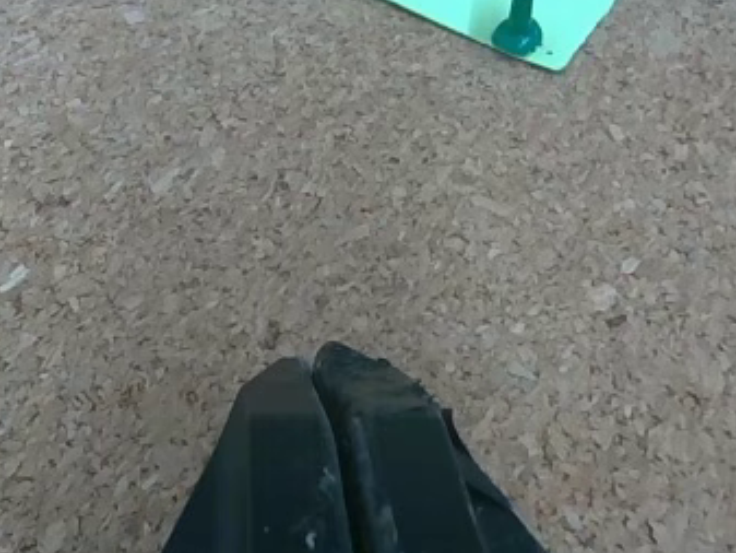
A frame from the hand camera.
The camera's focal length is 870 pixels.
Checking: how far is pixel (442, 540) from my camera right now? Answer in centimetres. Tell me briefly. Answer: From the viewpoint of this photo, pixel (442, 540) is 6.4cm away.
Which would the camera see as farther away: pixel (691, 134) or pixel (372, 383)? Tell me briefly. Answer: Given pixel (691, 134) and pixel (372, 383), the farther one from the lens is pixel (691, 134).
For this image, determine the depth of pixel (103, 540). Answer in centimetres. Tell me briefly. Answer: The distance from the camera to pixel (103, 540) is 9.2cm.
How far off is pixel (151, 512) from whoever took this picture? Answer in centimetres. Tell me briefly. Answer: The camera sees pixel (151, 512) at a depth of 9.4cm.
